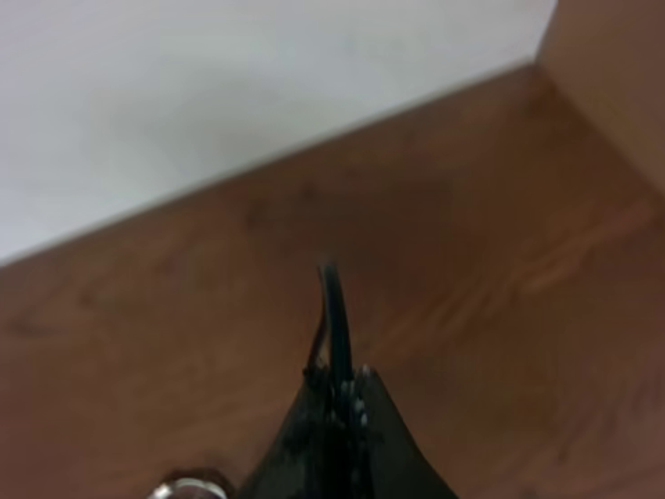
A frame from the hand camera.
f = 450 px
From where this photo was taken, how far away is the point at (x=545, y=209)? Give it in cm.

~64.0 cm

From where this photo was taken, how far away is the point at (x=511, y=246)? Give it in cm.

~61.5 cm

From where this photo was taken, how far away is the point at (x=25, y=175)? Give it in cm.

~52.9 cm

